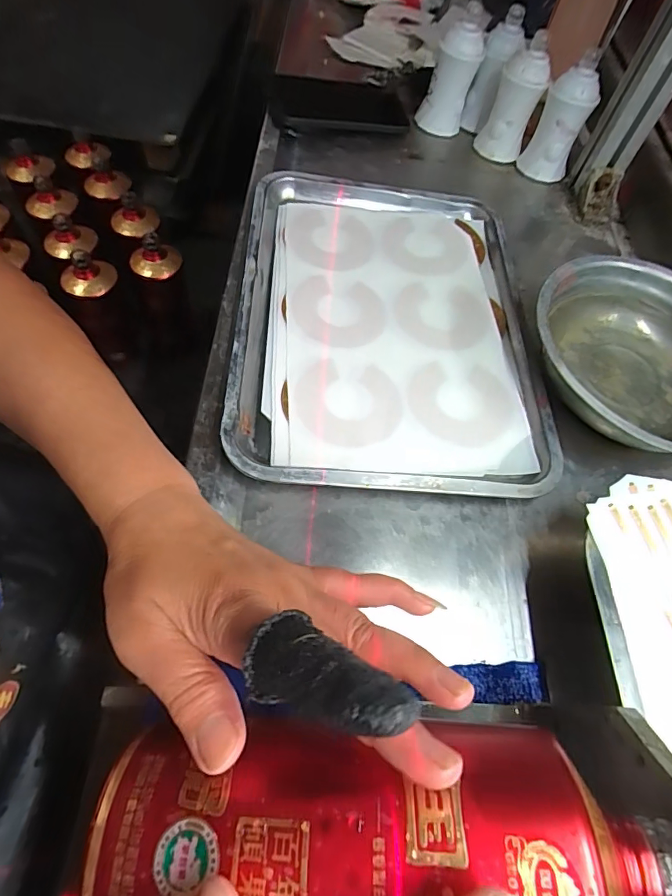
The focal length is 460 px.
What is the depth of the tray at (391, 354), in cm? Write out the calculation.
Edge pixels: (221, 435), (558, 435)
Actual size ≈ 29.9 cm
Size in pixels = 558 − 221 = 337 px
Depth = focal length × actual size ÷ size in pixels = 460 × 29.9 ÷ 337 = 40.8 cm
